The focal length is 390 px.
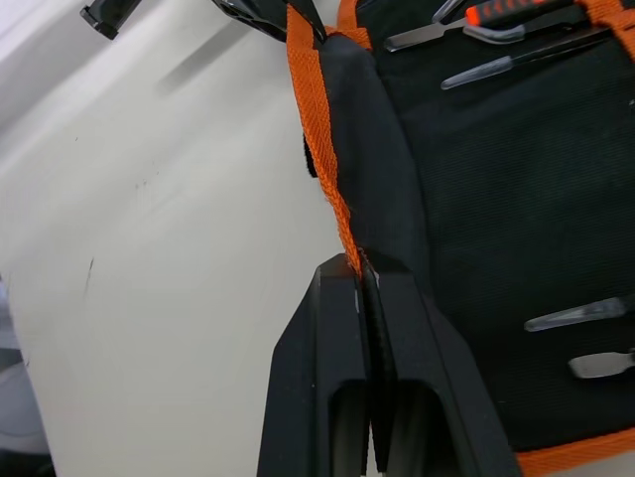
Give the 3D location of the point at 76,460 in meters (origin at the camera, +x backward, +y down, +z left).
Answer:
(-0.148, 0.086, 0.092)

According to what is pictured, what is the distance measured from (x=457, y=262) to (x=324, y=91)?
0.07 m

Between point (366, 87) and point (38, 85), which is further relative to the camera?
point (38, 85)

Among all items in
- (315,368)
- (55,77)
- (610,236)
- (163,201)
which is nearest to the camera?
(315,368)

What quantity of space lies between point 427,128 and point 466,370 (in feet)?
0.38

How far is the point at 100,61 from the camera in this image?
24.3cm

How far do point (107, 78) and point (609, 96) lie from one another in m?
0.26

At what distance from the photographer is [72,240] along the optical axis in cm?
19.3

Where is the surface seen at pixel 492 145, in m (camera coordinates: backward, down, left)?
(-0.142, -0.034, -0.065)

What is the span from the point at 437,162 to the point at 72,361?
172 millimetres

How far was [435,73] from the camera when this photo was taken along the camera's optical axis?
16.4cm

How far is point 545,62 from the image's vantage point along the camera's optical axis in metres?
0.15

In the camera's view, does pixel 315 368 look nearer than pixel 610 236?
Yes

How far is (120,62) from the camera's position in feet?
0.78

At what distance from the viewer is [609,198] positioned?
124 mm

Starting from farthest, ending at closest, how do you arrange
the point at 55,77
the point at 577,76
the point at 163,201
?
the point at 55,77 > the point at 163,201 > the point at 577,76

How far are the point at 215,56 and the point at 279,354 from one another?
19.7 centimetres

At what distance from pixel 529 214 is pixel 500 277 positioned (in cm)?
2.4

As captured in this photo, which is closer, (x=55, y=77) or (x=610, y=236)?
(x=610, y=236)

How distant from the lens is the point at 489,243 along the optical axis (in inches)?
5.14

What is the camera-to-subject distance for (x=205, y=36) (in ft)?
0.73

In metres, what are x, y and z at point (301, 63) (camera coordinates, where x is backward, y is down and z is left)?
(-0.129, -0.058, 0.005)

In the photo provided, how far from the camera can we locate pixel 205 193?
0.18 metres
